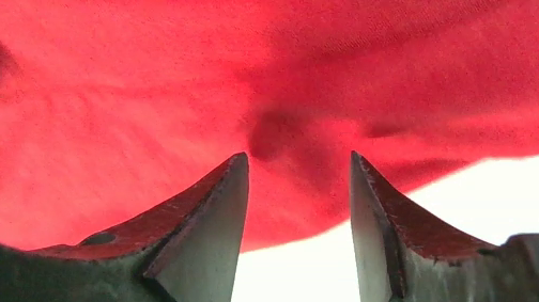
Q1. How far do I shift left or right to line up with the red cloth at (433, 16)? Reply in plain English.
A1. To line the gripper up with the red cloth, it needs to move 4.4 cm right.

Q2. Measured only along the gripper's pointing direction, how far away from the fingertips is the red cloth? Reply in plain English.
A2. The gripper's remaining advance to be level with the red cloth is 2.9 cm.

